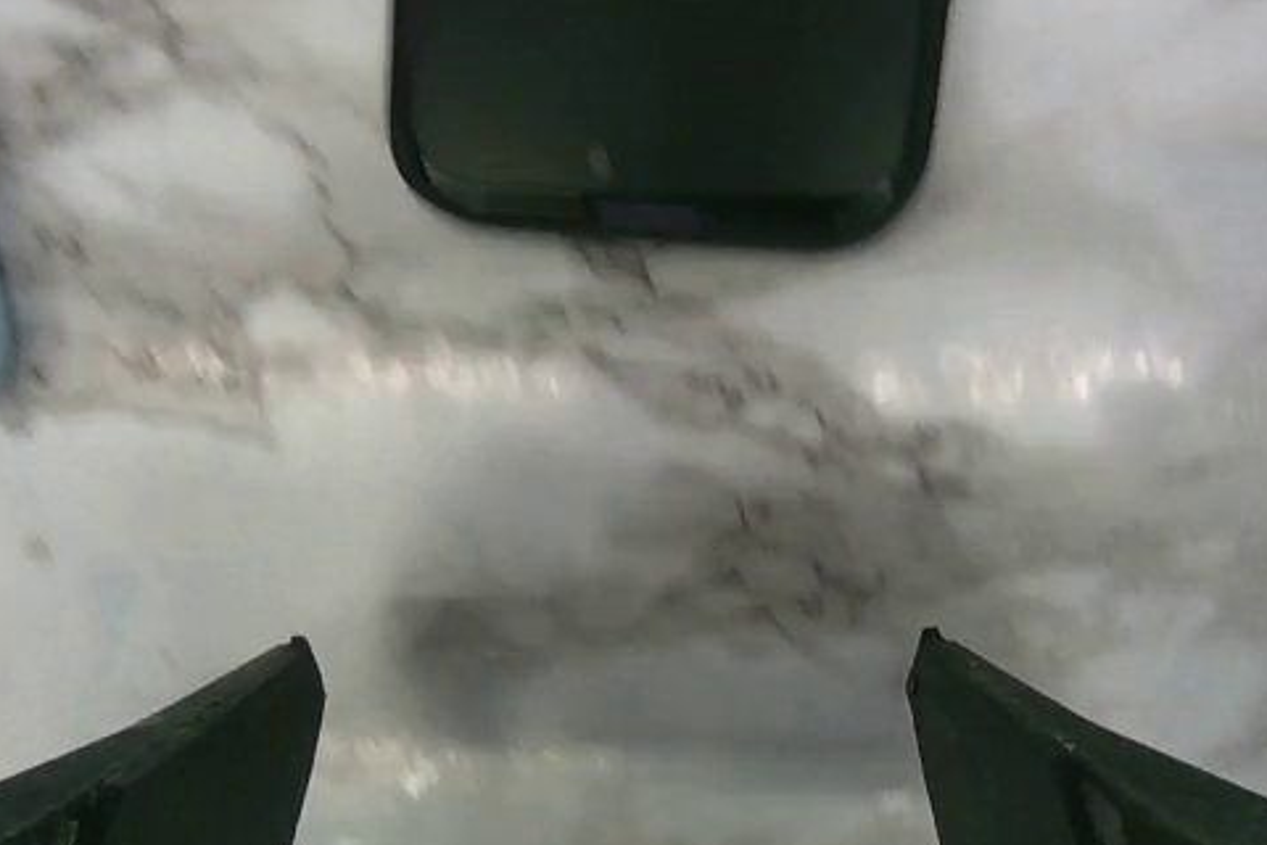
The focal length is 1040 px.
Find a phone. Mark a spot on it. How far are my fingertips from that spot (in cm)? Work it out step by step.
Where the fingertips would meet: pixel (614, 668), depth: about 14.9 cm
Phone: pixel (663, 64), depth: about 14.2 cm
Ahead = object depth - fingertip depth = 14.2 - 14.9 = -0.7 cm
Right of the fingertips: about 0.7 cm
Down from the fingertips: about -8.4 cm
Total distance = sqrt(ahead^2 + right^2 + down^2) = sqrt((-0.7)^2 + 0.7^2 + (-8.4)^2) = 8.5 cm
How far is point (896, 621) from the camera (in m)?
0.161
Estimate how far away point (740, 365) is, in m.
0.157
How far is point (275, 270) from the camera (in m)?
0.161
